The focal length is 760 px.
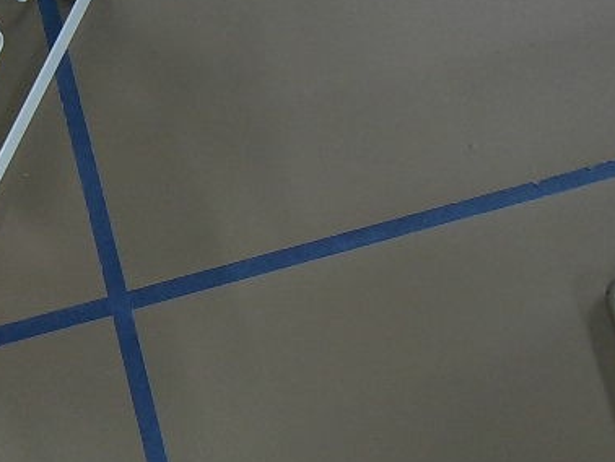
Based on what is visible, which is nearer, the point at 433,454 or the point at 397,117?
the point at 433,454

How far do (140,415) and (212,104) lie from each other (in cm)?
16.8

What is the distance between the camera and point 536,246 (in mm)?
413

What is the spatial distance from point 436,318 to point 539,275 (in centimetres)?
6.2

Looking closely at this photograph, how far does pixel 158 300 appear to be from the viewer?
39.6 centimetres

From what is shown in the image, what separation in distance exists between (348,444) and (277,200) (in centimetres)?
13.3

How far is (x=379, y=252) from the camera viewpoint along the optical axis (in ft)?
1.335

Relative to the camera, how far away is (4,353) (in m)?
0.387

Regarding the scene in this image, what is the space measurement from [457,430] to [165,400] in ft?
0.498

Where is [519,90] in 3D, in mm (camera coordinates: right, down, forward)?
(120, -80, 426)

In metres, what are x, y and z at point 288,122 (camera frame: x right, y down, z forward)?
(-0.010, -0.060, 0.415)

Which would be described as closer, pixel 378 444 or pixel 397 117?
pixel 378 444

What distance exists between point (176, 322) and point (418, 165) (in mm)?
156

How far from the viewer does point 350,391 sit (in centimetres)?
39.5

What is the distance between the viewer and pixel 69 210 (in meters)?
0.400

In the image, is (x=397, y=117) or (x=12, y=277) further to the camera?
(x=397, y=117)

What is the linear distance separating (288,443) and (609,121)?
0.252 meters

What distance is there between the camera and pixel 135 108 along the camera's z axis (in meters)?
0.411

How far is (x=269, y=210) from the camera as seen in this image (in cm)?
40.7

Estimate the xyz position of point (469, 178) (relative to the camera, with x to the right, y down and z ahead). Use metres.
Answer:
(0.090, -0.029, 0.417)

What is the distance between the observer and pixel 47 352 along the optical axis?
0.389 m
